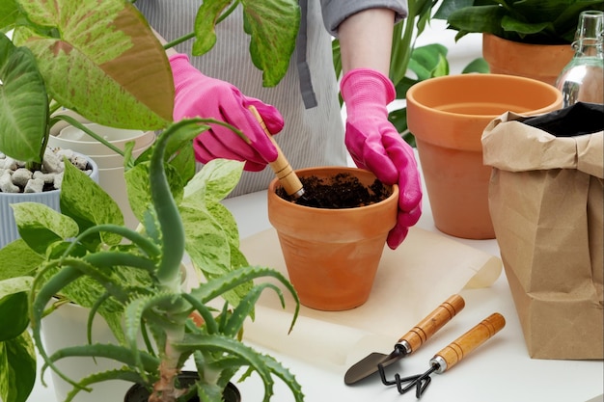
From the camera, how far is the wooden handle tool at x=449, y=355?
135.3 centimetres

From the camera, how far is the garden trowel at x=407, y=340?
137.1 centimetres

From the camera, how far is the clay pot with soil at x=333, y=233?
139.4 centimetres

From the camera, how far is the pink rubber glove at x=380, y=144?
157.2 centimetres

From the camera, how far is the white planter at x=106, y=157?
142.1 centimetres

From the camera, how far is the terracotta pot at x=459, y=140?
155.1 centimetres

